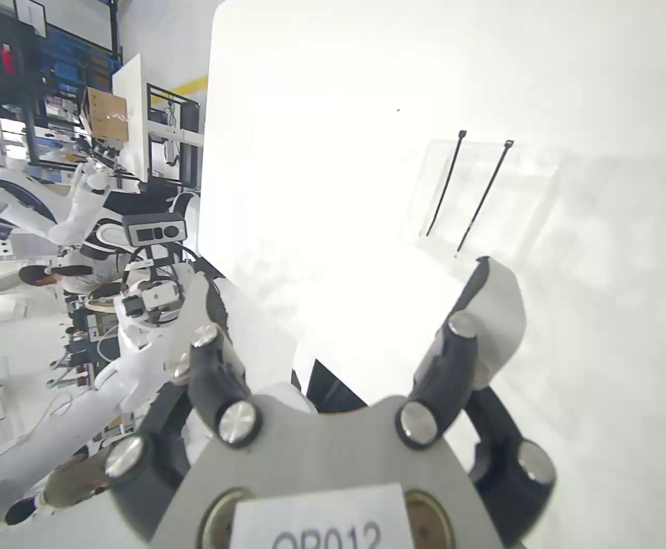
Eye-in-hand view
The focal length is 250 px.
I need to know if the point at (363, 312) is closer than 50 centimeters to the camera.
yes

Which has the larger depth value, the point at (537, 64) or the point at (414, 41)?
Farther: the point at (414, 41)

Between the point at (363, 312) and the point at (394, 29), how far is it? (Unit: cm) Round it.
Approximately 33 centimeters.

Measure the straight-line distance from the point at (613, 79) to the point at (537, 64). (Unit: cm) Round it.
Somewhere around 5 centimeters.

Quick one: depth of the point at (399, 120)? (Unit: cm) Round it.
I'd estimate 26 centimeters.

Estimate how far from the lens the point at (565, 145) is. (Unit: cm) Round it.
The camera is 18 centimeters from the point at (565, 145).

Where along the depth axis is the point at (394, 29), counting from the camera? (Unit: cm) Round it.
Around 26 centimeters.

